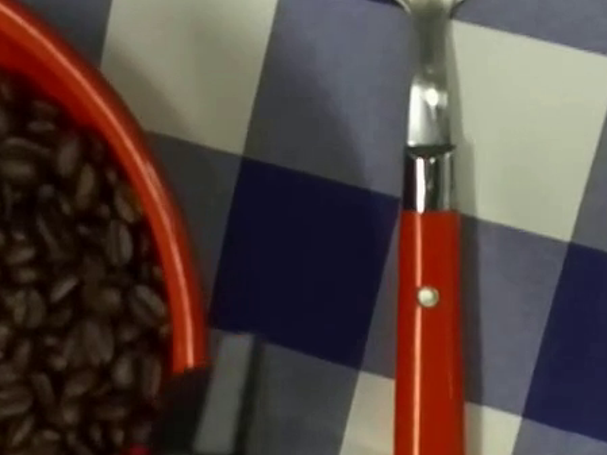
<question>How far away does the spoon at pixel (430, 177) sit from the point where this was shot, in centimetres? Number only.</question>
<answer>22.3</answer>
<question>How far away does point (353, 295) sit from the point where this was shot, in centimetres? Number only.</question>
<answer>23.9</answer>
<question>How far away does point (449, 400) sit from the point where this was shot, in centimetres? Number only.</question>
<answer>22.6</answer>
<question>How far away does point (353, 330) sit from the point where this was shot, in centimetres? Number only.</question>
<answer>24.0</answer>
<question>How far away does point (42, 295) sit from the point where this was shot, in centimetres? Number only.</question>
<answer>23.4</answer>
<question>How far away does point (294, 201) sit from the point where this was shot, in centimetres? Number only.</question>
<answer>24.0</answer>
